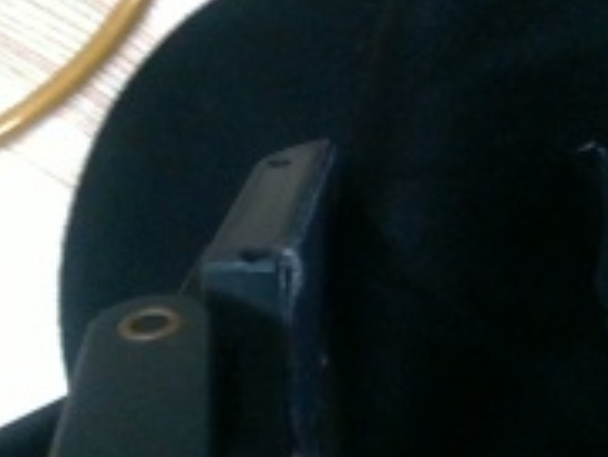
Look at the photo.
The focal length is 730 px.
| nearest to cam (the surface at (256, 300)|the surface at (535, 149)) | The surface at (256, 300) |
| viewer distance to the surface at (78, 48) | 17 centimetres |
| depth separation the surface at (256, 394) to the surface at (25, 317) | 9 centimetres |
